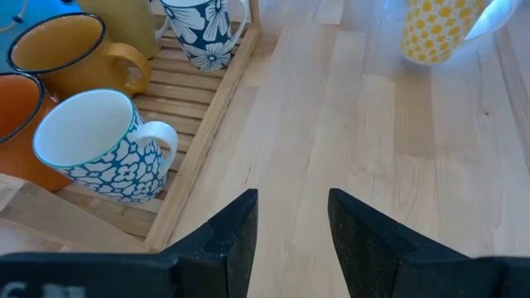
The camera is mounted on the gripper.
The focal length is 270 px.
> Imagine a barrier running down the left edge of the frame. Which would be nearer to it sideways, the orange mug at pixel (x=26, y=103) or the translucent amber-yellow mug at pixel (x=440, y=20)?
The orange mug
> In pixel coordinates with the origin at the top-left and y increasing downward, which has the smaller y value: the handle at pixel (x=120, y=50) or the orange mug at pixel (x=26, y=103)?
The handle
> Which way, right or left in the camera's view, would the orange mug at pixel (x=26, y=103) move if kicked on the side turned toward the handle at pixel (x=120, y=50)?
Left
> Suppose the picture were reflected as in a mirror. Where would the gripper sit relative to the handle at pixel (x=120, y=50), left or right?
Left
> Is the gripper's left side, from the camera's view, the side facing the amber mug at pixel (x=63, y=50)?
Yes
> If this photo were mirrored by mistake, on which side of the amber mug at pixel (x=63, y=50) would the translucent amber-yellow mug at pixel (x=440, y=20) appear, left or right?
Left
